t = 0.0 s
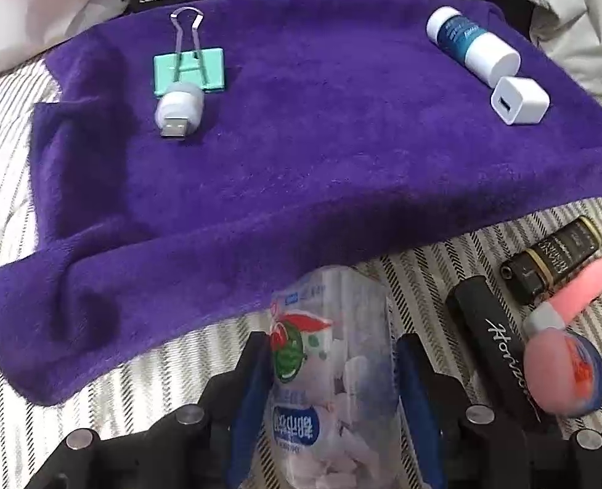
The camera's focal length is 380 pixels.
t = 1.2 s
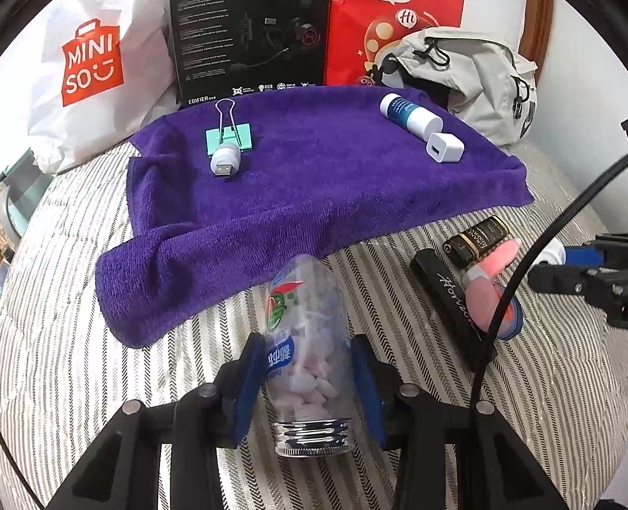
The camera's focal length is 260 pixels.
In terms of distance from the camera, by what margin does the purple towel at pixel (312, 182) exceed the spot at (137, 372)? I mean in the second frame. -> ~3.5 inches
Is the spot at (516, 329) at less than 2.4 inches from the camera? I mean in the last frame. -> no
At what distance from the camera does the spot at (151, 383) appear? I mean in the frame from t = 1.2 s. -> ~4.0 inches
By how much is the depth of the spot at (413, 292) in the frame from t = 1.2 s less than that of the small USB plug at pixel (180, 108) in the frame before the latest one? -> 1.0 inches
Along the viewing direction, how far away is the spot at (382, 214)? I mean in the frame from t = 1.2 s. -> ~5.9 inches
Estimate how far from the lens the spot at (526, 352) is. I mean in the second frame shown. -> ~4.7 inches
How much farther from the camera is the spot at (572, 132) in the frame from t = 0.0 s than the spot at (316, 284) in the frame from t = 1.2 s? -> 4.3 inches
